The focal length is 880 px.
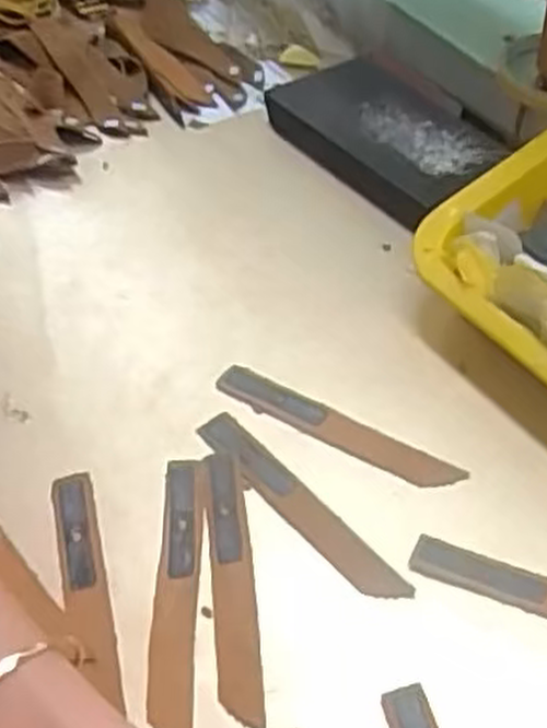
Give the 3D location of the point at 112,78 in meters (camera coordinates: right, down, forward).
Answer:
(-0.100, -0.184, 0.607)

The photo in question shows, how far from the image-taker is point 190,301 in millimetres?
480

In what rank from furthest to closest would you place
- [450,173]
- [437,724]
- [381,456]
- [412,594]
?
1. [450,173]
2. [381,456]
3. [412,594]
4. [437,724]

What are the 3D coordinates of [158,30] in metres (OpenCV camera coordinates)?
(-0.077, -0.235, 0.658)

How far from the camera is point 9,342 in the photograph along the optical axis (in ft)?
1.536

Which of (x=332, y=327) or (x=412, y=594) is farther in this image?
(x=332, y=327)

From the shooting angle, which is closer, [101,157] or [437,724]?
[437,724]

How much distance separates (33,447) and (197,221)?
0.562 ft

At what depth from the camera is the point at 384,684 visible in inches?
12.83

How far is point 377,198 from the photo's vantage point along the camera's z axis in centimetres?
52.3

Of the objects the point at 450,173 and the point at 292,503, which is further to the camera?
the point at 450,173

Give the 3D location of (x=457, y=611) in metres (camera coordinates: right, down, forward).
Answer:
(0.074, 0.099, 0.343)

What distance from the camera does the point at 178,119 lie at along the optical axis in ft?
1.941

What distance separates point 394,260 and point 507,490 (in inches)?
6.40

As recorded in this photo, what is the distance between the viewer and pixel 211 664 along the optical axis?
34.0 centimetres

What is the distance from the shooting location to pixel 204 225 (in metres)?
0.523

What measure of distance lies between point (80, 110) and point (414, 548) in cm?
37.6

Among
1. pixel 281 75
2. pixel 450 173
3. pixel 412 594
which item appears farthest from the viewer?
pixel 281 75

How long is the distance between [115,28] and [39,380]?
1.024 ft

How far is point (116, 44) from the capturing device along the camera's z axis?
63.2cm

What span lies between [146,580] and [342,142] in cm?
29.8

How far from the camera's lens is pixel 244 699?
328 millimetres

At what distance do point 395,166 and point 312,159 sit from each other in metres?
0.057
